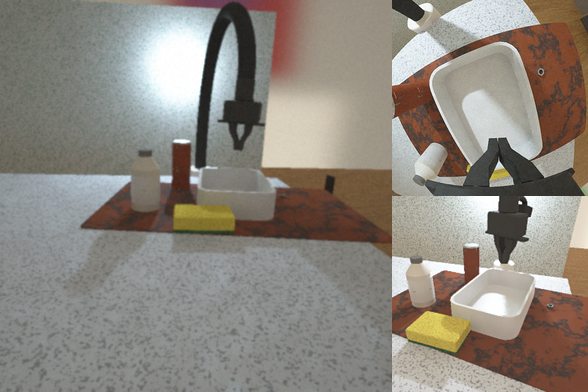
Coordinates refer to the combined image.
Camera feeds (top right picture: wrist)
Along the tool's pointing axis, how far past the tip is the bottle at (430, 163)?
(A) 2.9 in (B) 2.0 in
B

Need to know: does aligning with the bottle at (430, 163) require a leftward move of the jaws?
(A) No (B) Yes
B

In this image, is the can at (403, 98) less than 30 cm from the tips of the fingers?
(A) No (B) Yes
B

